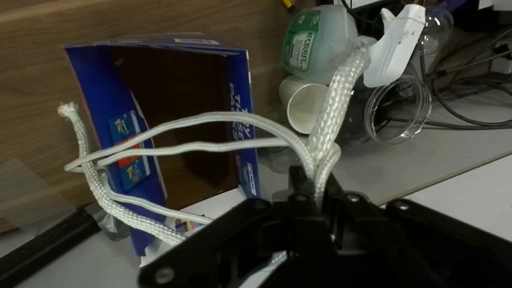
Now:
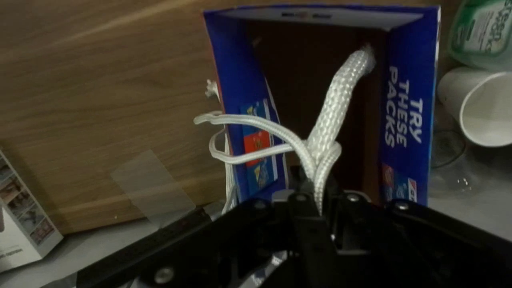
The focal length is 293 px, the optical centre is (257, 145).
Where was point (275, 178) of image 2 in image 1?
[147, 174]
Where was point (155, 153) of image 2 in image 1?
[22, 161]
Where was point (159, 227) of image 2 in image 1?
[36, 234]
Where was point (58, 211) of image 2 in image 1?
out of view
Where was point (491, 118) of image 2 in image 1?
[311, 113]
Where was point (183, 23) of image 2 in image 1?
[43, 31]
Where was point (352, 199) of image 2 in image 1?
on the gripper
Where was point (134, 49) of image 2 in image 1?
out of view
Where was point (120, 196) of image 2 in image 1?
out of view
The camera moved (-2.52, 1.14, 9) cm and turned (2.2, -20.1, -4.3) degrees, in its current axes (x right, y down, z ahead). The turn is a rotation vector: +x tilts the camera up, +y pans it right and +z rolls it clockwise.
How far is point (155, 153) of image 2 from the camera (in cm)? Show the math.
Same point in image 1: (22, 161)
Lens distortion: small
Without the rotation = (22, 161) rotated by (-2.2, 20.1, 4.3) degrees = (157, 157)
Shift in y = 157 − 153 = 4 px, too small to triangulate
Estimated depth ≈ 50.7 cm
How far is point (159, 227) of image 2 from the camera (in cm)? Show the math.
Same point in image 1: (36, 234)
Lens distortion: small
Without the rotation = (36, 234) rotated by (-2.2, 20.1, 4.3) degrees = (161, 220)
Shift in y = 220 − 227 = -7 px, too small to triangulate
Estimated depth ≈ 55.1 cm
